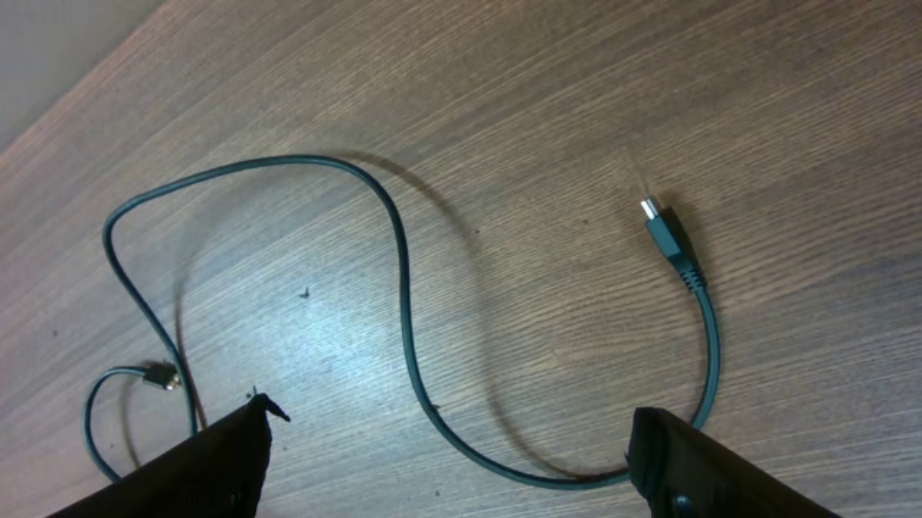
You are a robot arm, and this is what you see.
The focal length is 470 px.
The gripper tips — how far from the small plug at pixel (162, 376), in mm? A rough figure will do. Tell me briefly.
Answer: Looks like 366 mm.
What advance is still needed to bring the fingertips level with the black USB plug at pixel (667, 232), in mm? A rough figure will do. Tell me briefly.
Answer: The black USB plug at pixel (667, 232) is 138 mm ahead.
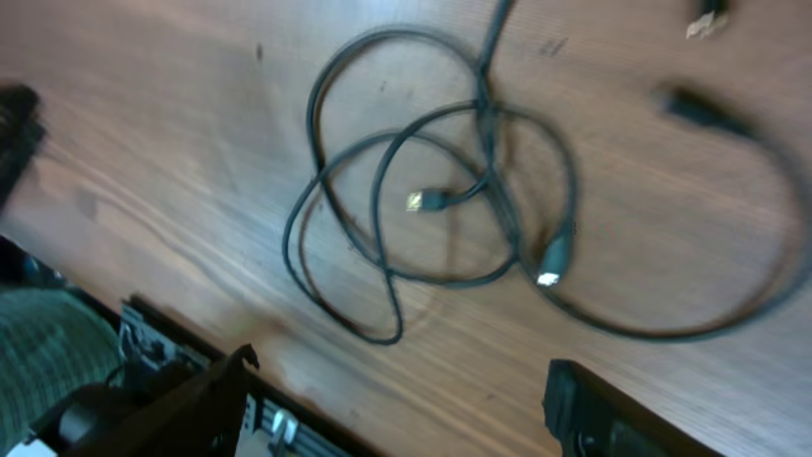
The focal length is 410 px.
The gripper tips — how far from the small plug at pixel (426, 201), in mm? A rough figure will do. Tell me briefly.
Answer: Looks like 221 mm.
